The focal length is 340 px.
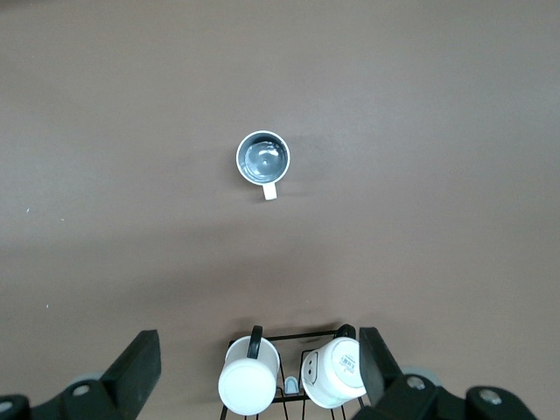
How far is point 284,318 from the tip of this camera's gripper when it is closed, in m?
0.496

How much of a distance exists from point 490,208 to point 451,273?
140 millimetres

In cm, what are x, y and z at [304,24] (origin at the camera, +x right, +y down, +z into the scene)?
(3.8, -32.7, 58.7)

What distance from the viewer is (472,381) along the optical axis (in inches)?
25.63

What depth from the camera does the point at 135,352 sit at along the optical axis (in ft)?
0.421

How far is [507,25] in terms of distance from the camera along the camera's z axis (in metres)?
0.586

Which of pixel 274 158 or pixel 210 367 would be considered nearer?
pixel 274 158

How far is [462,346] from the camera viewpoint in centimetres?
64.5

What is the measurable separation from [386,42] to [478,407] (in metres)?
0.622

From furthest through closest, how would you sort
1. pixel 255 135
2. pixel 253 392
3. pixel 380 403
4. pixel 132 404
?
pixel 255 135
pixel 253 392
pixel 132 404
pixel 380 403

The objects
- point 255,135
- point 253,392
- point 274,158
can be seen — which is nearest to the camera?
point 253,392

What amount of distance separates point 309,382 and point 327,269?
19.6cm

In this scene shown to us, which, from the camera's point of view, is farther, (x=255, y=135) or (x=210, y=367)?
(x=210, y=367)

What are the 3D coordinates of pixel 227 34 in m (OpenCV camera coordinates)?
(-0.096, -0.309, 0.588)

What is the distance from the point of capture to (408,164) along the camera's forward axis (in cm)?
61.3

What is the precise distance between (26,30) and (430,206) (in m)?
0.783

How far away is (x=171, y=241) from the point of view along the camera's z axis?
626 millimetres

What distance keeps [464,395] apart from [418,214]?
37.3 centimetres

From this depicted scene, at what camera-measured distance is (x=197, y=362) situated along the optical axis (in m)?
0.645

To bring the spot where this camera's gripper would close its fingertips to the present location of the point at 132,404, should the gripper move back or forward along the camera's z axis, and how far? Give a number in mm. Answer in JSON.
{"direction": "back", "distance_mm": 40}

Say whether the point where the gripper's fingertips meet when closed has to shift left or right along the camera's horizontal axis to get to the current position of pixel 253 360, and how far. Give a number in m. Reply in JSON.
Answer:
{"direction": "left", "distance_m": 0.031}

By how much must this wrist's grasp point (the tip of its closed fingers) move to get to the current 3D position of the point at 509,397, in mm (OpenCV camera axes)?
(75, -7, -70)

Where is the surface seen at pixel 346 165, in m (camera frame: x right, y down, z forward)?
(0.115, -0.082, 0.613)

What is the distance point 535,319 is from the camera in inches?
25.24

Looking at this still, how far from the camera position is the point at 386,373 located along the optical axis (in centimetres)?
11.4

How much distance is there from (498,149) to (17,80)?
0.872 metres
